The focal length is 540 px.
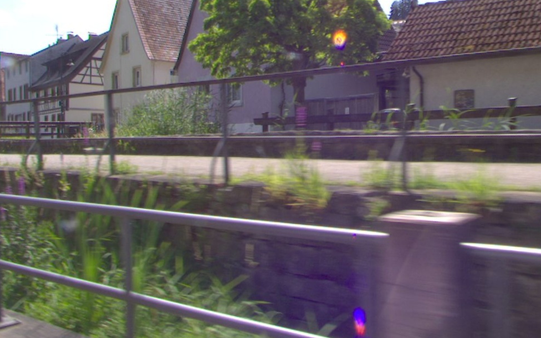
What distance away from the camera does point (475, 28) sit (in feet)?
43.7

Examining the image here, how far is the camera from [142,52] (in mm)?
40960

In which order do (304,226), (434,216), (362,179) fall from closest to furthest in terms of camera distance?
(434,216)
(304,226)
(362,179)

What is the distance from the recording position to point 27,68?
65742 millimetres

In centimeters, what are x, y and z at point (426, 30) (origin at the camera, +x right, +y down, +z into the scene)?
(426, -363, 1432)

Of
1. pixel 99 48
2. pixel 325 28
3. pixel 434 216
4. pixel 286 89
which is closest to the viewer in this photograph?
pixel 434 216

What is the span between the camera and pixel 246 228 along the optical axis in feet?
16.5

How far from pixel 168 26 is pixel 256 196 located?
39.7 m

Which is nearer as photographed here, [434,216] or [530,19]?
[434,216]

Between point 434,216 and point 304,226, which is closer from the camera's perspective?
point 434,216

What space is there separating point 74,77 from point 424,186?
55.2m

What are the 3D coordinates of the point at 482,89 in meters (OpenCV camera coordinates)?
(5.32, -1.92, 13.02)

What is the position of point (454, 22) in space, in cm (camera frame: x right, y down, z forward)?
(498, -380, 1409)

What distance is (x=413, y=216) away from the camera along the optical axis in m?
3.82

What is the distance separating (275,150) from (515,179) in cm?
468

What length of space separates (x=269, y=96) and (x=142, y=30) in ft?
67.7

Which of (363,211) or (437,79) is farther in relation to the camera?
(437,79)

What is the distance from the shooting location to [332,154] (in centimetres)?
787

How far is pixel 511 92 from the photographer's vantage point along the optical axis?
12641mm

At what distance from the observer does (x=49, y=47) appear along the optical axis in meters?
64.5

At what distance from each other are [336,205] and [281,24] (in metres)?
11.1

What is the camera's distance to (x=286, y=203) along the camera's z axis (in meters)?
4.70

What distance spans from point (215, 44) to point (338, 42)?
408cm
